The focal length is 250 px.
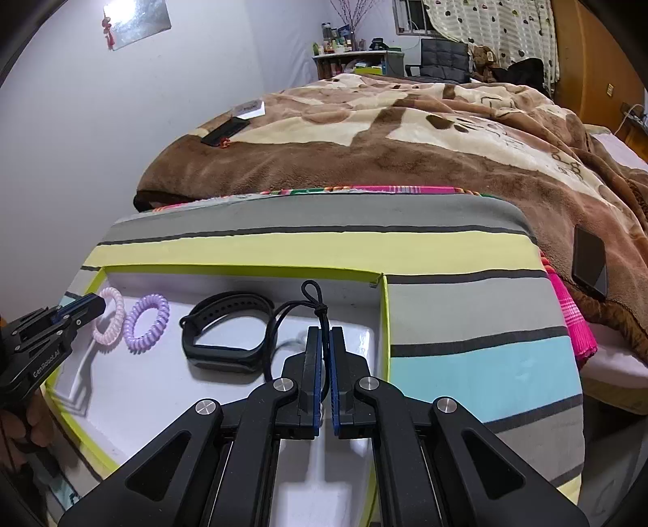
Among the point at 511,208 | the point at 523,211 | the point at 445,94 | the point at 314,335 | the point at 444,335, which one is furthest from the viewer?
the point at 445,94

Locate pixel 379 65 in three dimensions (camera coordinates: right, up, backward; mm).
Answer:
(500, 1804, -1576)

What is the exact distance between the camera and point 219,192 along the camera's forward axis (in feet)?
1.538

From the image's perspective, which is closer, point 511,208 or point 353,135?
point 511,208

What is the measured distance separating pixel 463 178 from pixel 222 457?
458 millimetres

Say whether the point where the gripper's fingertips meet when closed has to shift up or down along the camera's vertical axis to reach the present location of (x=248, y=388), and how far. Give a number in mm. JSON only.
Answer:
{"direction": "down", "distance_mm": 31}

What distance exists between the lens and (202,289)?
0.169 m

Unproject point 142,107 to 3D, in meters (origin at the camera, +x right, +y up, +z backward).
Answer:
(-0.999, 0.913, -0.876)

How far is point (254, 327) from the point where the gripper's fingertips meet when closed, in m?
0.052

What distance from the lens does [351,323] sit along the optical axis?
14.8 centimetres

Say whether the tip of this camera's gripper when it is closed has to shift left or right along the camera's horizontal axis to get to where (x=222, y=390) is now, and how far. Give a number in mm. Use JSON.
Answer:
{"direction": "left", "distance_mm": 61}

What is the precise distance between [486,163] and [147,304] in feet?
1.871

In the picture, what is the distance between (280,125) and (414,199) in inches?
22.00

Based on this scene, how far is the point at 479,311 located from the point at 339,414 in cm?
11.8

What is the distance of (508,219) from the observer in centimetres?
18.3

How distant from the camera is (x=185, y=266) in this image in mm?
164

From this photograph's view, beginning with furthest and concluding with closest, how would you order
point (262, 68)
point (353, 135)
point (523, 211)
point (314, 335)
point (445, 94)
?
point (262, 68), point (445, 94), point (353, 135), point (523, 211), point (314, 335)

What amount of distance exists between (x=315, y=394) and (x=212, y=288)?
0.121m

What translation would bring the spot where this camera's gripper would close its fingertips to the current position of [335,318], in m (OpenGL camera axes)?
(0.007, 0.008, -0.021)

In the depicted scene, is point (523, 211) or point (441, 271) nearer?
point (441, 271)

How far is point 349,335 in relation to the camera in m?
0.143

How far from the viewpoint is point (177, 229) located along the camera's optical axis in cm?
25.2

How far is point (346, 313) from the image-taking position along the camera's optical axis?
0.150m

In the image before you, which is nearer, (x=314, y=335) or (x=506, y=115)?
(x=314, y=335)

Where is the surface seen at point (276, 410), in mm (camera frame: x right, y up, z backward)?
(-14, -43, -68)

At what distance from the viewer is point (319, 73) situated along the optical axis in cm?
183.6

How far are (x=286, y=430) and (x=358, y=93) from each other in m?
0.989
